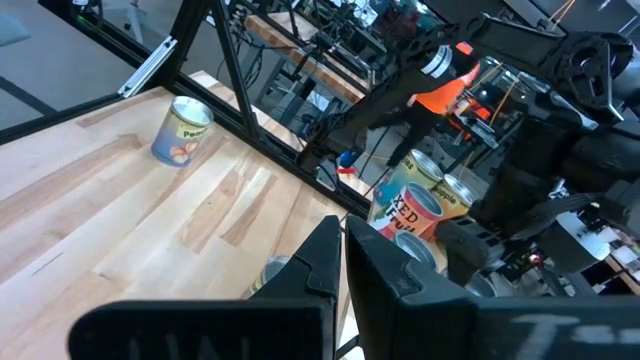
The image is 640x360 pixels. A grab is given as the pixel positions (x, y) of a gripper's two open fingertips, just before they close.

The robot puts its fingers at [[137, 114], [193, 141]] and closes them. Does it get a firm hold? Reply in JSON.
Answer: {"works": false, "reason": "slips"}

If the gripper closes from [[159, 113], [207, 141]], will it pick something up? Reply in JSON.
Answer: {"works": true}

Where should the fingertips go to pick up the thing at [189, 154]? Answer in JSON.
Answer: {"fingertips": [[159, 111], [211, 135]]}

